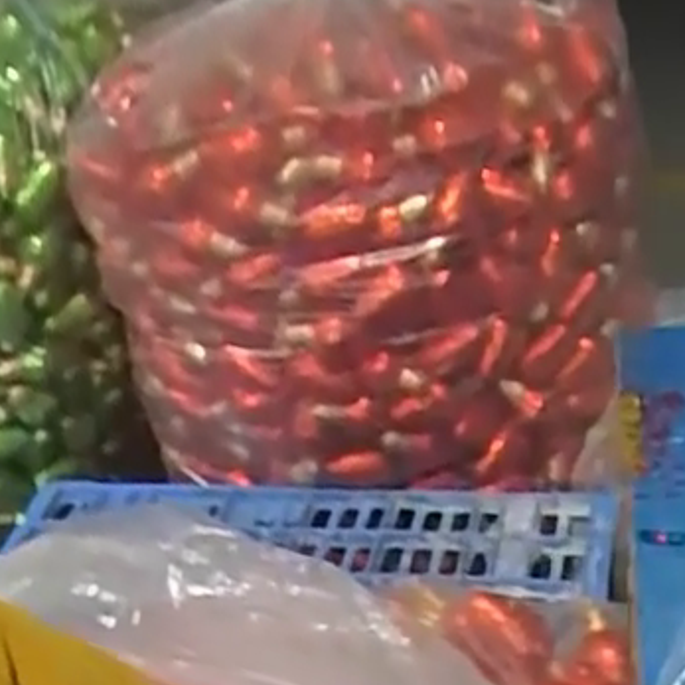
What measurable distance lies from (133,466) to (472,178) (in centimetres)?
62.4

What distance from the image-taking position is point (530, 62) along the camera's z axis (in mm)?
1176

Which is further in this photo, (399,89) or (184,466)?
(184,466)

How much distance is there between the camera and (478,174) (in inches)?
41.57

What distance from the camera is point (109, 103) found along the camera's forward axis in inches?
47.94

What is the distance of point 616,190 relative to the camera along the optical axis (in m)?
1.224

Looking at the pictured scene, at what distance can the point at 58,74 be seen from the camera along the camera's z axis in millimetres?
1294

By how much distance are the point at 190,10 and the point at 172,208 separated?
1.097 feet

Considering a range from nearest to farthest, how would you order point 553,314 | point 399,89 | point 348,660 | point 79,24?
point 348,660
point 399,89
point 553,314
point 79,24

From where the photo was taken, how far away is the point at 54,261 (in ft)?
4.277

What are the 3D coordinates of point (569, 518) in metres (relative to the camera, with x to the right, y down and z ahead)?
(0.215, 0.166, 1.154)

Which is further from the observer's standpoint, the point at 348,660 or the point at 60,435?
the point at 60,435

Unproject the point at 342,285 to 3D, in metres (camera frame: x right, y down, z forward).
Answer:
(0.000, -0.051, 1.091)

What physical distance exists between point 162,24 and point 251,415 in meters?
0.450

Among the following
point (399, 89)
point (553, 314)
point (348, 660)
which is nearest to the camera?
point (348, 660)

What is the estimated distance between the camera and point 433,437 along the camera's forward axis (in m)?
1.188

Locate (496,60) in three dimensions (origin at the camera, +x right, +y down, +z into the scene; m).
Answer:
(0.140, -0.256, 1.110)

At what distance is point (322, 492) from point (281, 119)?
0.374 m

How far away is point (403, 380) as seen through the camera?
1.157 m

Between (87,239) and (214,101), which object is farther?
(87,239)

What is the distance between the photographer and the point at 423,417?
3.875 ft

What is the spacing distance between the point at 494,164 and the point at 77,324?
1.844 feet

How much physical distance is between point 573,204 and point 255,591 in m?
0.518
